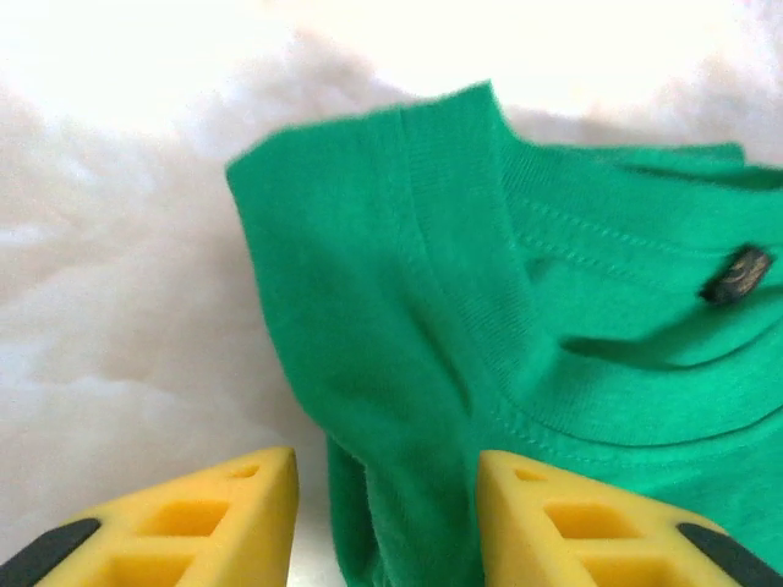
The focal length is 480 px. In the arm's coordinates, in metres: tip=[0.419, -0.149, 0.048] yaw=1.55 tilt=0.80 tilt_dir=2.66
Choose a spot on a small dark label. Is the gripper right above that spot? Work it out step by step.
Small dark label: at (737, 273)
Going straight down, the gripper lands at: (386, 472)
Offset right in the image ≈ 0.090 m
Offset up in the image ≈ 0.047 m
Image right, in the arm's axes = (cos(yaw), sin(yaw)) = (cos(1.55), sin(1.55)) = (0.021, 1.000)
Image up, in the arm's axes = (-sin(yaw), cos(yaw)) = (-1.000, 0.021)
Move = offset right × image right + offset up × image up = 0.090 × (0.021, 1.000) + 0.047 × (-1.000, 0.021) = (-0.045, 0.091) m
Goal = tip + move = (0.419, -0.149) + (-0.045, 0.091) = (0.374, -0.058) m
Distance to move = √((-0.045)² + 0.091²) = 0.102 m
Lined up (within 0.02 m)? 0.102 ≥ 0.02, so no
